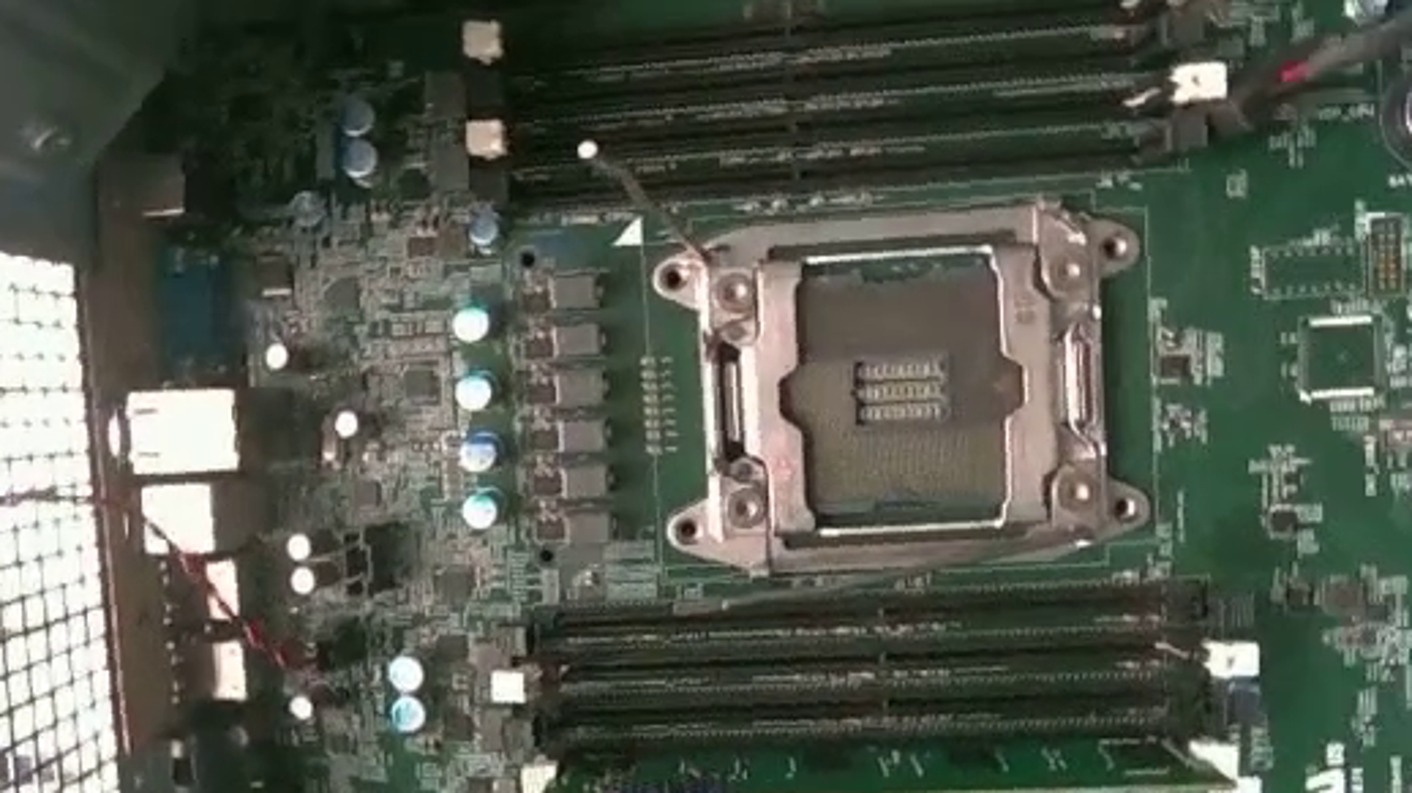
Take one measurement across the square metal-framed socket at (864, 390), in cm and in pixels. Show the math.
Actual span ~ 8.4 cm
Opposite edges: (704, 401), (1101, 376)
Apparent span = sqrt((1101 - 704)**2 + (401 - 376)**2) = 398 px
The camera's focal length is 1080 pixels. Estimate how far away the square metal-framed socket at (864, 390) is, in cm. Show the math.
Depth = focal length * actual span / apparent span = 1080 * 8.4 / 398 = 22.8 cm
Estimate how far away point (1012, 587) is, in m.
0.231
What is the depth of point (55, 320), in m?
0.206
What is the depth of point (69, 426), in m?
0.208
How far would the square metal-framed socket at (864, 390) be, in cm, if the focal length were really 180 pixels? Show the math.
Depth = focal length * actual span / apparent span = 180 * 8.4 / 398 = 3.8 cm
